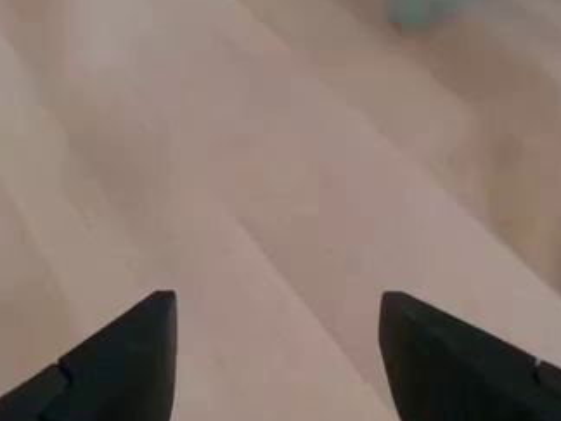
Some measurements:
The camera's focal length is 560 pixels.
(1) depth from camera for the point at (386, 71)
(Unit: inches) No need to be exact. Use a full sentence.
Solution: From the lens, the point at (386, 71) is about 13 in away.
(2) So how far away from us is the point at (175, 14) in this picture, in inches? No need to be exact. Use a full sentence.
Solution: Looking through the camera, the point at (175, 14) is about 14 in away.
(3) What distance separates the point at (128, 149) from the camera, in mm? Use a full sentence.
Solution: The point at (128, 149) lies at roughly 315 mm from the camera.
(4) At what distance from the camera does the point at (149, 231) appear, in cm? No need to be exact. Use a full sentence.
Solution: The point at (149, 231) lies at roughly 29 cm from the camera.
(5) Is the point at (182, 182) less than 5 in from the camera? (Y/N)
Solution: N
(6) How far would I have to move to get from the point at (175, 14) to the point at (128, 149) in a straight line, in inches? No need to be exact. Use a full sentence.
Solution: The distance from the point at (175, 14) to the point at (128, 149) is 4 in.
